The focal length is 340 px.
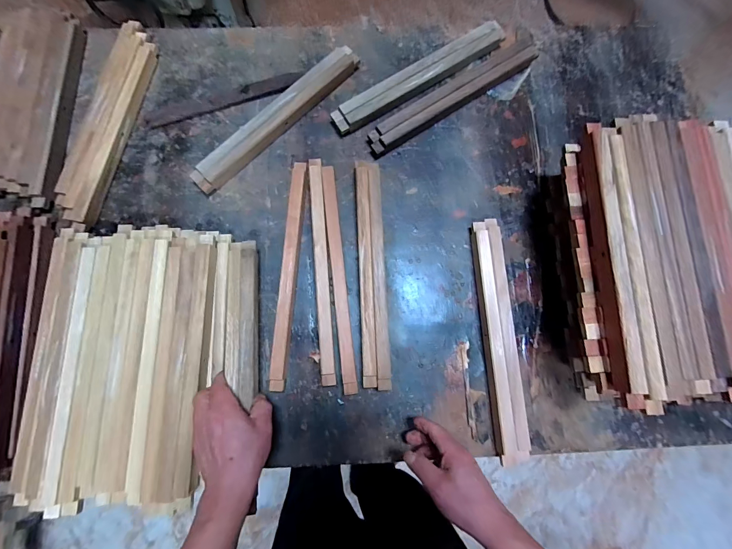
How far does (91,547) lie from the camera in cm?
108.4

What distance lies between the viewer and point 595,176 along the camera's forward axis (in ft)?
1.449

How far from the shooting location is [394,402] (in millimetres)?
507

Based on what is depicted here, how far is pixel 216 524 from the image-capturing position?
33.2cm

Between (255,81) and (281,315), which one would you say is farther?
(255,81)

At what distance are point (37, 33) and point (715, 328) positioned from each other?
1.139 meters

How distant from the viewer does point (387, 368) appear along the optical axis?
49.2cm

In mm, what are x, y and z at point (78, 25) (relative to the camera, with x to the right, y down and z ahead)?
(-525, -453, 609)

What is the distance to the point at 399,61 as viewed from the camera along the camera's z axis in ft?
2.089

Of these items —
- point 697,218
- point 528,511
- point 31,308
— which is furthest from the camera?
point 528,511

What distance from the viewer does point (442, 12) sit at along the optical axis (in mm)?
1634

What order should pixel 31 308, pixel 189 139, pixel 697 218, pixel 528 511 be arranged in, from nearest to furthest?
1. pixel 697 218
2. pixel 31 308
3. pixel 189 139
4. pixel 528 511

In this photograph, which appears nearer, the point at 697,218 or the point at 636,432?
the point at 697,218

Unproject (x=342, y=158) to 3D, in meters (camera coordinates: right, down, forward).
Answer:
(-0.041, -0.204, 0.588)

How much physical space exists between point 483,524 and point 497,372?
0.650ft

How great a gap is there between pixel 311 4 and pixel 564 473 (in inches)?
86.38

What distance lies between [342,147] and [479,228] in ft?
0.903

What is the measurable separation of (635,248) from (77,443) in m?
0.742

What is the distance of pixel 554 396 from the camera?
20.25 inches

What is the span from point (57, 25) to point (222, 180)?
431 mm

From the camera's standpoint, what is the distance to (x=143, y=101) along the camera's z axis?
598mm

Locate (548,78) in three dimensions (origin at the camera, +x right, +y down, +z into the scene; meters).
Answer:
(0.345, -0.372, 0.635)

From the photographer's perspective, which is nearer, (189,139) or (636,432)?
(636,432)
